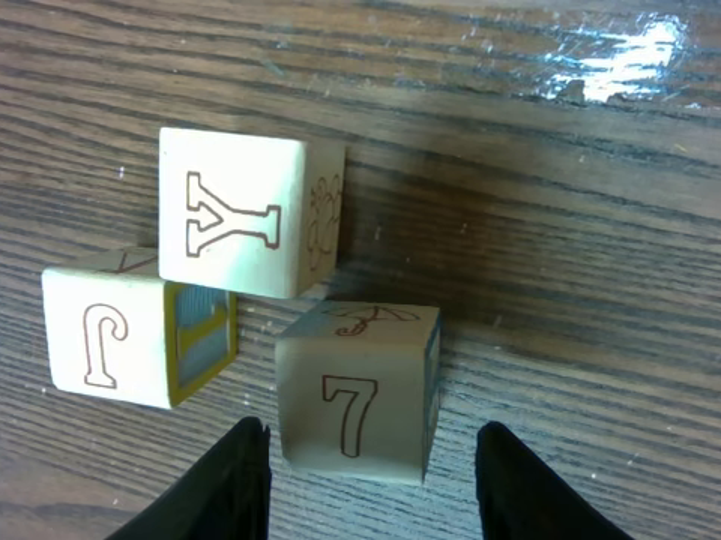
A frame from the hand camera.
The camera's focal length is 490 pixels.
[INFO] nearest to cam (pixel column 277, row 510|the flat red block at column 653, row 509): not visible
[INFO] depth reading for pixel column 217, row 104: 0.123 metres
[INFO] point-to-point distance pixel column 302, row 191–pixel column 601, row 204: 0.065 metres
